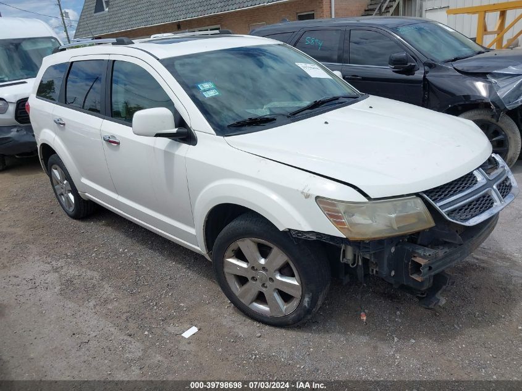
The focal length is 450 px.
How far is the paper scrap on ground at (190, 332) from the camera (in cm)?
308.6
